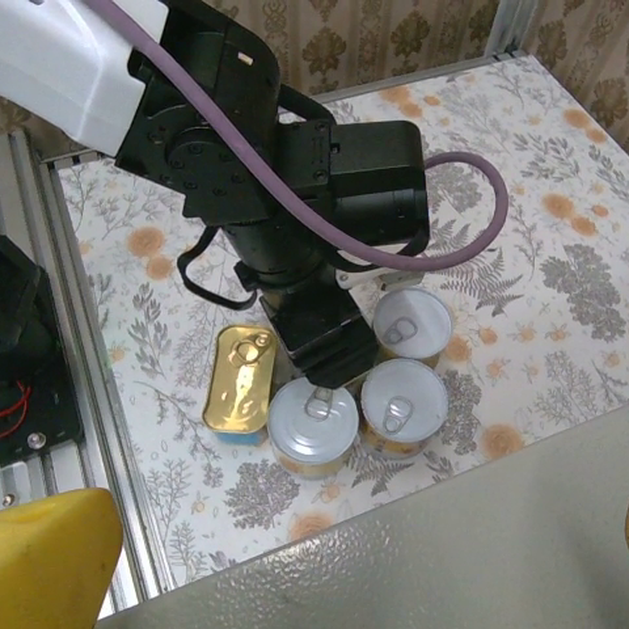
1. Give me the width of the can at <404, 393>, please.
around 7.2 centimetres
